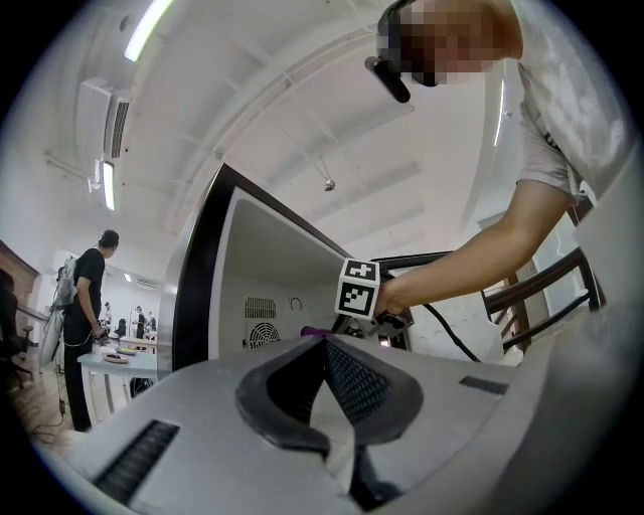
please estimate depth for point (439,218)
Give it in cm.

337

camera to point (367,148) distance pls
Give it in cm.

234

Who's closer to the camera, point (296,243) or point (247,288)?

point (296,243)

How far is point (244,156) located from point (271,148) in cm?

51

